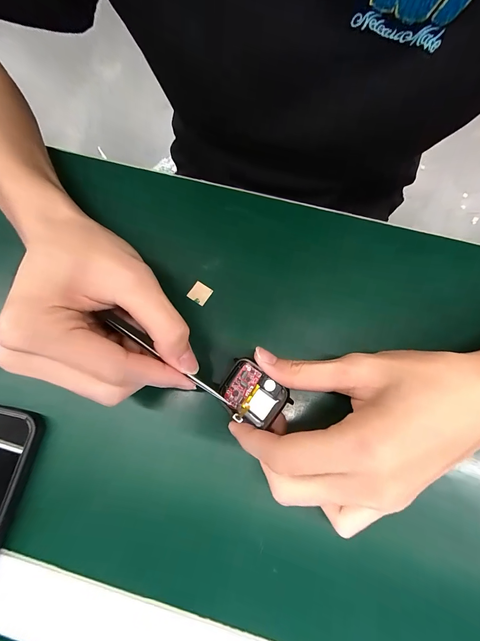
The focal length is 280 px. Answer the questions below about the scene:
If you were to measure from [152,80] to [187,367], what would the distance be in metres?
1.690

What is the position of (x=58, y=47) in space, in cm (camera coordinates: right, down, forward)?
(-67.6, -101.1, 112.3)

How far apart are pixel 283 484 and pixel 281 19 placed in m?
0.448

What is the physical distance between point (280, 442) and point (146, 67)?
1.765 metres

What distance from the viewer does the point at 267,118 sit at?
1.223ft

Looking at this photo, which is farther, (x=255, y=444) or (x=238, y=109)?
(x=238, y=109)

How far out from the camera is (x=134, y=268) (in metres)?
0.163

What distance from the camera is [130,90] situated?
1332 mm

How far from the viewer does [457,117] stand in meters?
0.249

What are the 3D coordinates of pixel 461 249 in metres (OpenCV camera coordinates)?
(0.195, -0.061, 0.245)

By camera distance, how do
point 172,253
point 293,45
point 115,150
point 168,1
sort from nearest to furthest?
point 172,253 < point 168,1 < point 293,45 < point 115,150

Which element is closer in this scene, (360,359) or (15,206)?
(360,359)

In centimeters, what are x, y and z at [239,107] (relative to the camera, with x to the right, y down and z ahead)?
(0.0, -26.4, 36.6)

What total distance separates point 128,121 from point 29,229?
1.492 metres

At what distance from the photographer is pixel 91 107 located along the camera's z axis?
1233 mm

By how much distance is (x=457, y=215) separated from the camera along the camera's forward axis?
3.623 feet

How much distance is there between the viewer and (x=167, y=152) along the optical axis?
1.467 m

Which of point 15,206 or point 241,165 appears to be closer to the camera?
point 15,206

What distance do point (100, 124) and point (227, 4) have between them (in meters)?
1.225

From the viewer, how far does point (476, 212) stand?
1088 millimetres

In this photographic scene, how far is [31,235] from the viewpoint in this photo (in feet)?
0.574

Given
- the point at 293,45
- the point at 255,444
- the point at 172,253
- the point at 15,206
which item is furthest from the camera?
the point at 293,45

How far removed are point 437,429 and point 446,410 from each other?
0.039 ft
